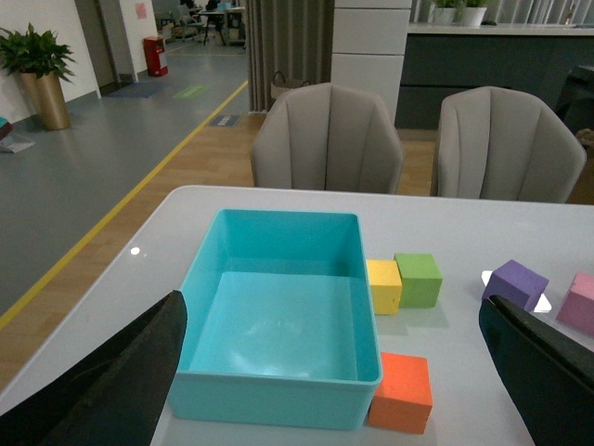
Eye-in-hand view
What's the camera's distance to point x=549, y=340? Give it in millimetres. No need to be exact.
78
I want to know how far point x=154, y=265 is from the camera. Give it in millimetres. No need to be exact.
673
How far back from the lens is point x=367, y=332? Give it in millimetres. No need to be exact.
439
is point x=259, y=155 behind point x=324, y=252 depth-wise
yes
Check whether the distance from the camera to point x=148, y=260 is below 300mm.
no
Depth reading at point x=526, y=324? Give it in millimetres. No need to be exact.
84
